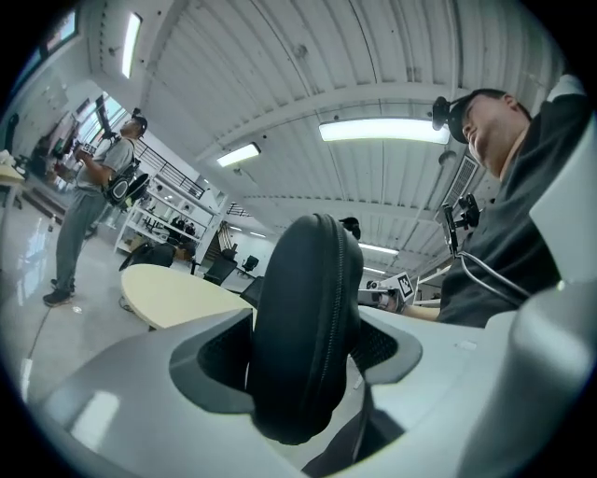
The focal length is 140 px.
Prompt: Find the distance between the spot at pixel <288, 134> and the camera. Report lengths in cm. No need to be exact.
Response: About 180 centimeters.

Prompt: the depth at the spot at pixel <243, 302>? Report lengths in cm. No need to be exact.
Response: I'd say 123 centimeters.

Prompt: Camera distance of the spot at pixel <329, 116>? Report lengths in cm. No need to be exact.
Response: About 134 centimeters from the camera.

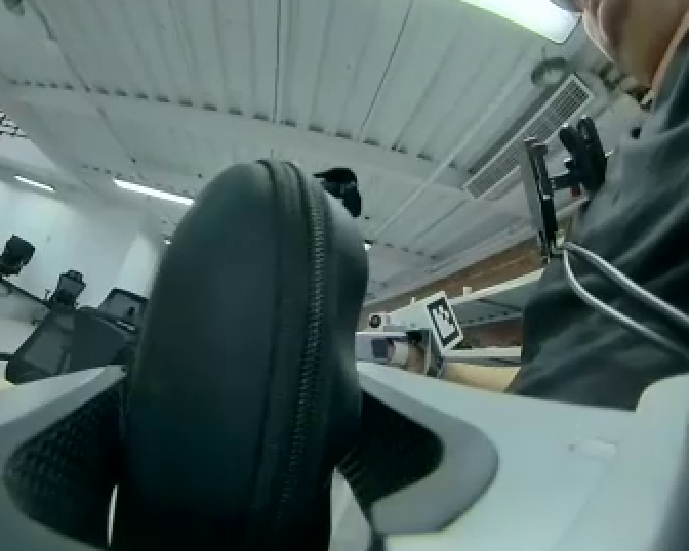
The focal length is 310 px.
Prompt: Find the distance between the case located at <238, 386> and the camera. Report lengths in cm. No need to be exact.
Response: About 8 centimeters.

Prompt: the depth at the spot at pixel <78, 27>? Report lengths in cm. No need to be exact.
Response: I'd say 130 centimeters.

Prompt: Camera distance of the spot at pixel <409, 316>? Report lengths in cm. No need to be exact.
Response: About 42 centimeters from the camera.

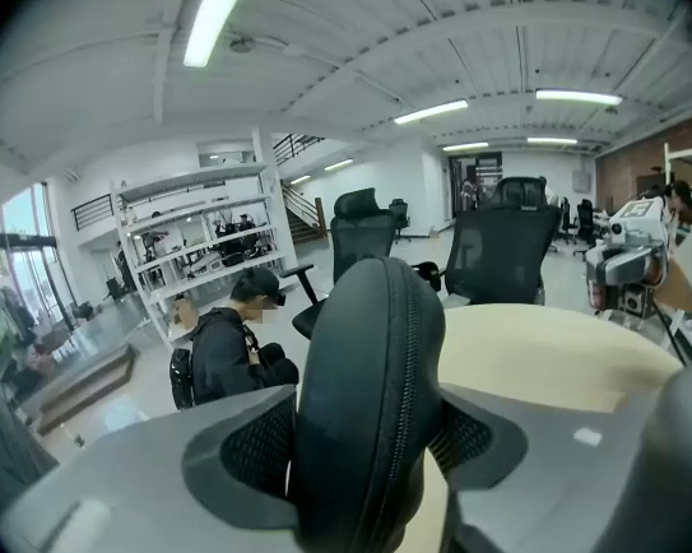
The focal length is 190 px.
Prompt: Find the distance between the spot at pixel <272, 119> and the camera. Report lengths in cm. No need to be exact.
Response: About 266 centimeters.

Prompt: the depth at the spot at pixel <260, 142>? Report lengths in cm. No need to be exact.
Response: I'd say 259 centimeters.

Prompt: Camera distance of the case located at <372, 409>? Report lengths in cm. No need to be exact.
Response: About 7 centimeters from the camera.

